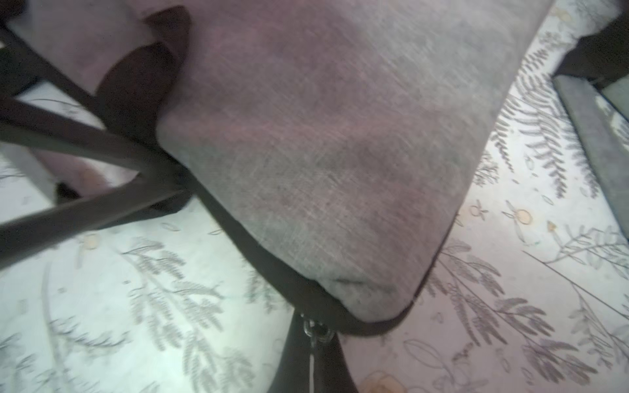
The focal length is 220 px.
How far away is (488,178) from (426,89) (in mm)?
65

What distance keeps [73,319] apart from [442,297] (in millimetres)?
191

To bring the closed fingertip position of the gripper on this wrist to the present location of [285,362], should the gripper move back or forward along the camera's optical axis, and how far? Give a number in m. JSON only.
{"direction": "back", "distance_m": 0.029}

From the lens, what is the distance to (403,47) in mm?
111

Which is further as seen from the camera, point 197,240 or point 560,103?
point 560,103

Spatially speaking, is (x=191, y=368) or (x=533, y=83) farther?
(x=533, y=83)

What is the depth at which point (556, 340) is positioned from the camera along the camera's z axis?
11.1 cm

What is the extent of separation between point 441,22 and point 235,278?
0.17m

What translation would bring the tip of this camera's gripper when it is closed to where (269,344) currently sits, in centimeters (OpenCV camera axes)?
(-2.1, 1.8, 1.4)

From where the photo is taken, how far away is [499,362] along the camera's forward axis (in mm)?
108

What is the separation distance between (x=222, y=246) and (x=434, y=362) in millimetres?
121

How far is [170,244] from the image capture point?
0.402 feet

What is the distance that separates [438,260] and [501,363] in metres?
0.05

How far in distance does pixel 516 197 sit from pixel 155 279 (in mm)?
209

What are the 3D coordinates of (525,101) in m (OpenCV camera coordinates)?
(0.144, -0.059, 0.148)

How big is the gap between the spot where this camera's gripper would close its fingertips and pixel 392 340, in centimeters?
4.6

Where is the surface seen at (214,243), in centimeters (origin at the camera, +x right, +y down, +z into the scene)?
(-5.4, 2.5, 12.2)

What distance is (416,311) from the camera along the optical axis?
114 mm

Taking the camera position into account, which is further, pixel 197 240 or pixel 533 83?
pixel 533 83

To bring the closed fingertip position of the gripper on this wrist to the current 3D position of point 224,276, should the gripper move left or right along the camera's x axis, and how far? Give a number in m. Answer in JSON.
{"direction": "left", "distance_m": 0.047}

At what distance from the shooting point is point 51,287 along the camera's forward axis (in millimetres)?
117

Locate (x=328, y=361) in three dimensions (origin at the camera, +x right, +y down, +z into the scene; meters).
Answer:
(0.005, 0.046, 0.065)

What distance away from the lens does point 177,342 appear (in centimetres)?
11.0

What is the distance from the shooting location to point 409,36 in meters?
0.11

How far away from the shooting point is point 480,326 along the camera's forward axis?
11.2cm
